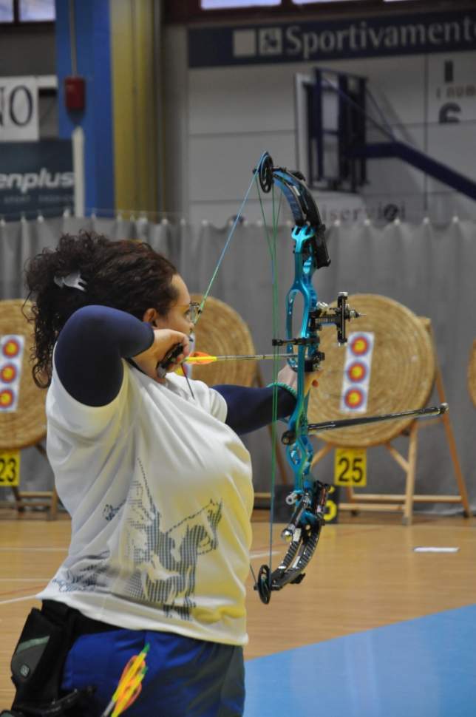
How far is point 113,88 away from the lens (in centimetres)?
1609

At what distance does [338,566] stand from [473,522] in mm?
2543

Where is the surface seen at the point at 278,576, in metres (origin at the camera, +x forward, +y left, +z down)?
(3.45, -0.06, 0.30)

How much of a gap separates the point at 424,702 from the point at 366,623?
148 centimetres

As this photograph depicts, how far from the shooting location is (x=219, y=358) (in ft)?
11.0

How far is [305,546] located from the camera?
150 inches

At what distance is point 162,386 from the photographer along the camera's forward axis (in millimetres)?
2830

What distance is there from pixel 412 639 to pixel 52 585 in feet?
9.38

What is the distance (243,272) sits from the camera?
11.5 meters

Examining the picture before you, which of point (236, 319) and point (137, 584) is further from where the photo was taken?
point (236, 319)

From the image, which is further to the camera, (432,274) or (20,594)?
(432,274)

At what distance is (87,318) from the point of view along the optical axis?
2.54m

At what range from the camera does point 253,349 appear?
11.2 metres

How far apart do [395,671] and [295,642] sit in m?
0.59

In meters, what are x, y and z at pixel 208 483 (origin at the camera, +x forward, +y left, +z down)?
(2.74, 0.03, 0.14)

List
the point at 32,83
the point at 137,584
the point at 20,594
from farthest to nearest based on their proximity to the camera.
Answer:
the point at 32,83 > the point at 20,594 > the point at 137,584

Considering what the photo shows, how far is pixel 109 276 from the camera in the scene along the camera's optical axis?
2807 mm

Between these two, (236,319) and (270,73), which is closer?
(236,319)

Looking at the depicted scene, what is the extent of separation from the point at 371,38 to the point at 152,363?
1483cm

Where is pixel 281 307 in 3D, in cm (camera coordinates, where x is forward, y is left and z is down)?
(1134, -20, -23)

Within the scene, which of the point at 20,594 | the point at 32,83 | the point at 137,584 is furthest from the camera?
the point at 32,83

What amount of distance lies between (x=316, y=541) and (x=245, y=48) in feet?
46.7

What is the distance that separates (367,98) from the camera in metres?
17.5
